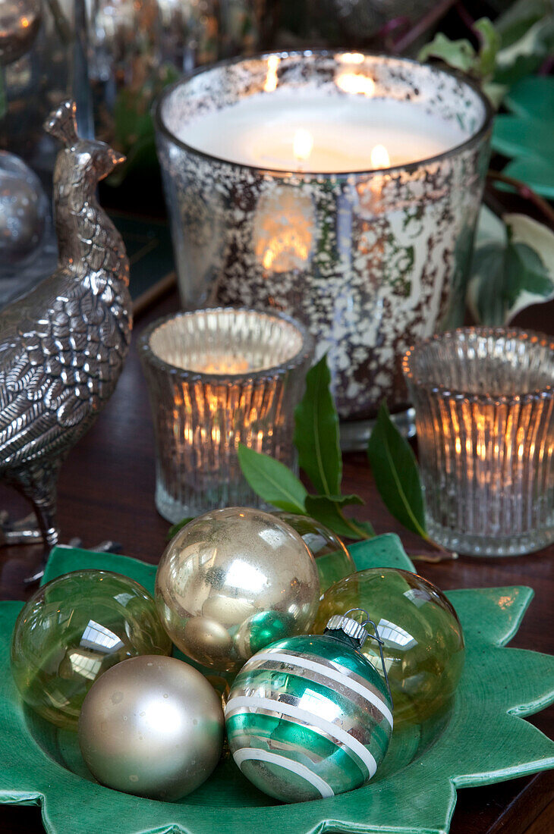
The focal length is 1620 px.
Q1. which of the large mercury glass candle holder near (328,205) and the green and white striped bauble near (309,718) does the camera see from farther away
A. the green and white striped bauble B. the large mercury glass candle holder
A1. B

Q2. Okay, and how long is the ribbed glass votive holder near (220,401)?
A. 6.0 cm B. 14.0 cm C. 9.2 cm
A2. C

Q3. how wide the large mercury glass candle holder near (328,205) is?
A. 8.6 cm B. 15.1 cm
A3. B

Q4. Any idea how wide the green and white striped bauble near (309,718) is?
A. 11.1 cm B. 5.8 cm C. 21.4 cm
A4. B

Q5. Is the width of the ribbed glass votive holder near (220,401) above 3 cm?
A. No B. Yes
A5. B

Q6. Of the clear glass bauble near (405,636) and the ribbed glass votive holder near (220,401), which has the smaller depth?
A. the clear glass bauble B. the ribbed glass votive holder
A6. A

